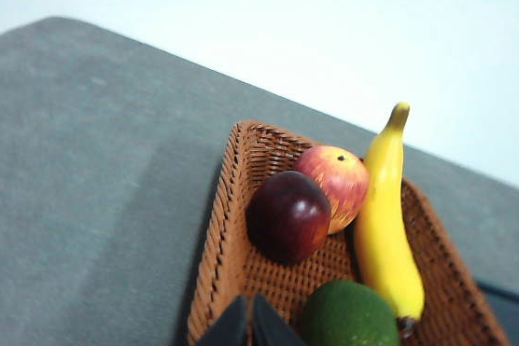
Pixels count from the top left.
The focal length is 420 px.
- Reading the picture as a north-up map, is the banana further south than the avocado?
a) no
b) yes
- a)
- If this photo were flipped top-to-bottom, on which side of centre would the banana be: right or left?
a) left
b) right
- b)
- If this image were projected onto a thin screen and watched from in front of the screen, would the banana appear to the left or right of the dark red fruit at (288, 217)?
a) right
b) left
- a)
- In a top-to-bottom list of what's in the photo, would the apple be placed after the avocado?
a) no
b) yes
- a)
